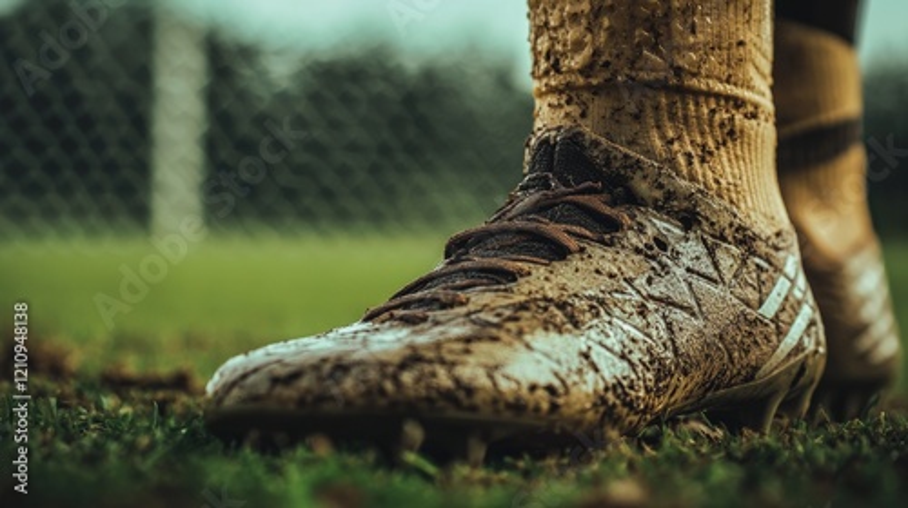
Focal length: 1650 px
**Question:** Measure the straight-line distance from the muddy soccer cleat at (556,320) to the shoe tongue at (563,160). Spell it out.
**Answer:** ten centimetres

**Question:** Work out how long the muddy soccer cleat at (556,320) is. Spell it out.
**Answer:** twenty-seven centimetres

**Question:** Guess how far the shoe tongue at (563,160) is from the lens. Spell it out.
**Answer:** seventy-nine centimetres

